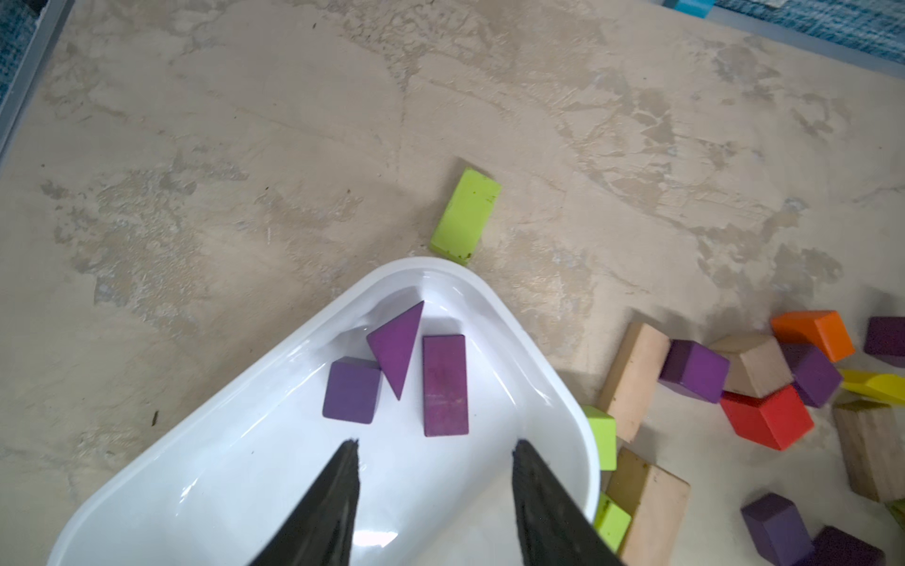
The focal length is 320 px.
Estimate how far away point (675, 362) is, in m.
0.213
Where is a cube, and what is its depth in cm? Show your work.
Pixel: (351, 390)
Edge pixels: (326, 385), (377, 394)
Size in the image = sqrt((377 - 326)^2 + (394 - 385)^2) = 52 px
True size: about 2.9 cm
Distance = focal length * true size / size in the image = 320 * 2.9 / 52 = 17.8 cm
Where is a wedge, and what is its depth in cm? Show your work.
Pixel: (398, 342)
Edge pixels: (367, 338), (412, 350)
Size in the image = sqrt((412 - 367)^2 + (350 - 338)^2) = 47 px
True size: about 2.7 cm
Distance = focal length * true size / size in the image = 320 * 2.7 / 47 = 18.4 cm
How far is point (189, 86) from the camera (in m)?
0.228
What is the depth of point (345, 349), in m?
0.211
